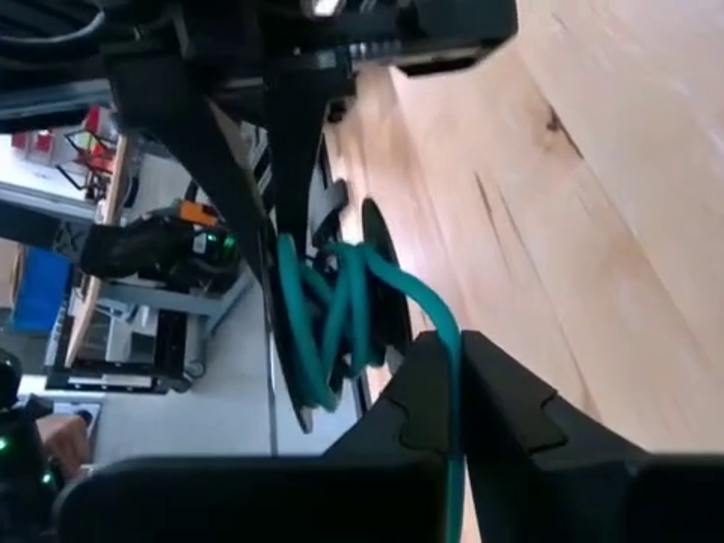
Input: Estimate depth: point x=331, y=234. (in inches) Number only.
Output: 15.4
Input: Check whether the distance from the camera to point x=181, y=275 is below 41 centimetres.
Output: nope
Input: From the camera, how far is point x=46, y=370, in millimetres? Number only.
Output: 3024
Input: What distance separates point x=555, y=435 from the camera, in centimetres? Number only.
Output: 6.0
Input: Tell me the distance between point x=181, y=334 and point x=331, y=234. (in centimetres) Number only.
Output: 315.3
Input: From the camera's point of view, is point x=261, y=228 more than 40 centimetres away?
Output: nope
